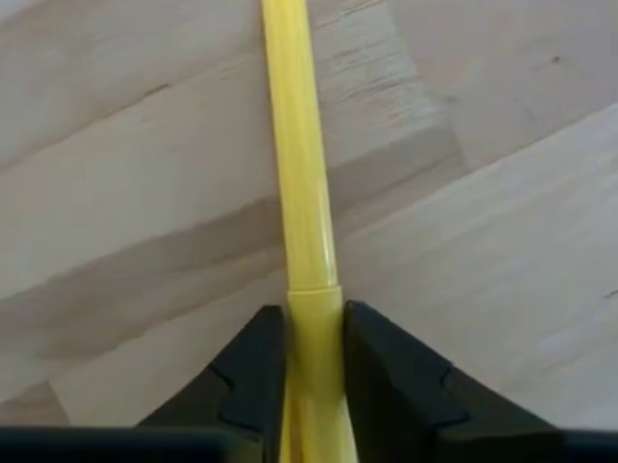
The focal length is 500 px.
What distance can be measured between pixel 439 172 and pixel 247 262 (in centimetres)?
4.7

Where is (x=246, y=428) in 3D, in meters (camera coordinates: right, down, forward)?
(-0.007, 0.023, 0.057)

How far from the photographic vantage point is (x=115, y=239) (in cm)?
10.4

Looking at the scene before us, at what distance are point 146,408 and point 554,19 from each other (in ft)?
0.410

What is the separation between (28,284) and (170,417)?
0.062 metres

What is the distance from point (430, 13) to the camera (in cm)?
11.5

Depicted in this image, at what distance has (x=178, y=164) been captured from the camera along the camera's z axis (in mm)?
106

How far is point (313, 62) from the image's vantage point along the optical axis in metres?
0.110

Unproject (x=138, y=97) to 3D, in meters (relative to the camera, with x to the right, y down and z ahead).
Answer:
(-0.037, -0.029, 0.105)

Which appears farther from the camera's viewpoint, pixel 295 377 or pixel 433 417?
pixel 295 377

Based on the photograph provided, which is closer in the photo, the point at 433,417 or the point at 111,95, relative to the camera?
the point at 433,417

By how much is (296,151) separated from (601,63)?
0.237 ft

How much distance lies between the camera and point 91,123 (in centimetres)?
10.4

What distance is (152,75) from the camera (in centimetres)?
10.6

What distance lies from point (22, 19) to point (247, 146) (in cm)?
5.7

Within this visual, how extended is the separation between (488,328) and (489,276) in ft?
0.038

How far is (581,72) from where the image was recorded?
0.390 ft

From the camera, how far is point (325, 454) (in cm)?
10.0

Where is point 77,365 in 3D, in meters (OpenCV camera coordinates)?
(-0.050, 0.029, 0.102)

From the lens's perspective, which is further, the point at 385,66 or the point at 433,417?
the point at 385,66

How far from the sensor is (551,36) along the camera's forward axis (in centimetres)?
11.8
